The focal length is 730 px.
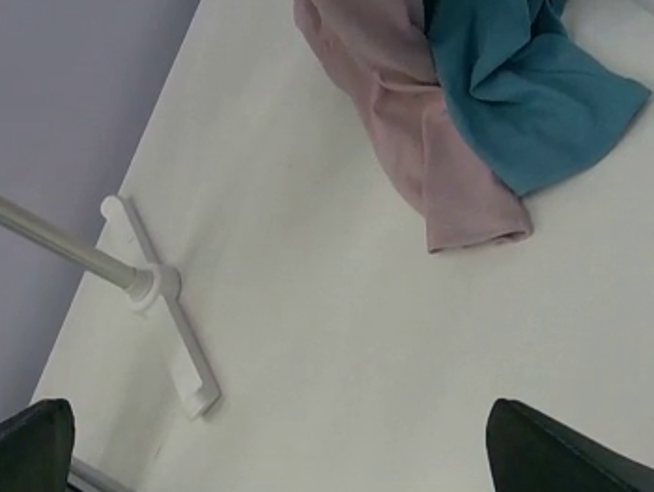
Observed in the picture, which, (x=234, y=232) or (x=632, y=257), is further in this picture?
(x=234, y=232)

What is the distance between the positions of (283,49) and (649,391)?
0.554 metres

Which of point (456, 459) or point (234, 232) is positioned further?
point (234, 232)

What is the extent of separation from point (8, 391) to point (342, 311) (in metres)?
0.527

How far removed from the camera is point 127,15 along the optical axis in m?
0.981

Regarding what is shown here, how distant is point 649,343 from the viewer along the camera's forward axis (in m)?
0.426

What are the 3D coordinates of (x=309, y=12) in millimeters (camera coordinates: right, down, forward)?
(-15, -187, 610)

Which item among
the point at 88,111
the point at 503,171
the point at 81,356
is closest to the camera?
the point at 503,171

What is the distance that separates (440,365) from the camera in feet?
1.677

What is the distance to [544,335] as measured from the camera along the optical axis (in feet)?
1.543

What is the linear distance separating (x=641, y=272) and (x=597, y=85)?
13.9cm

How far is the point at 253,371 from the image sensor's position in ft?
2.072

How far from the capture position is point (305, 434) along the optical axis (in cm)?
56.2

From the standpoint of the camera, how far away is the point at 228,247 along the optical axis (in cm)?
73.1

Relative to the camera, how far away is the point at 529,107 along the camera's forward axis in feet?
1.751

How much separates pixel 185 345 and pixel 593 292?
0.375m

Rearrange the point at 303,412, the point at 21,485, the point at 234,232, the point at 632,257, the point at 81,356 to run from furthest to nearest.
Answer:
the point at 81,356
the point at 234,232
the point at 303,412
the point at 632,257
the point at 21,485

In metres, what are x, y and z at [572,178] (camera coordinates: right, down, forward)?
(0.165, -0.044, 0.508)

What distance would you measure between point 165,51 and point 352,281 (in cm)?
57.1

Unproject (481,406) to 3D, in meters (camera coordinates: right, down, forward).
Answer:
(0.100, 0.105, 0.477)

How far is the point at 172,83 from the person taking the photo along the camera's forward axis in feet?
3.171

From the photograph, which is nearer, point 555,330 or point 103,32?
point 555,330

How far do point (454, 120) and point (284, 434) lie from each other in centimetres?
27.4
